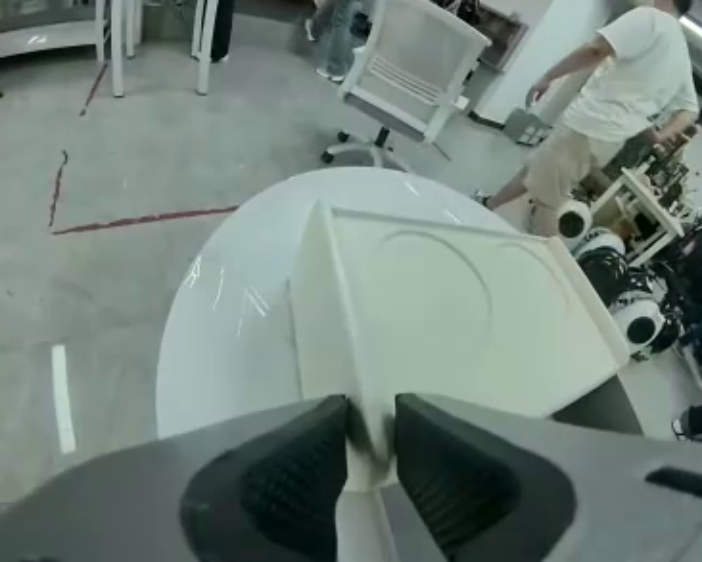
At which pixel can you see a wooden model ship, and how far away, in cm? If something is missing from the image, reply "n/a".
n/a
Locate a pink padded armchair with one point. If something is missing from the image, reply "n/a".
n/a
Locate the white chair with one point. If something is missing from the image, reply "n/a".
(413, 71)
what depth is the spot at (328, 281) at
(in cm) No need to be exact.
13 centimeters
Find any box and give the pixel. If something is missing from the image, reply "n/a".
(459, 304)
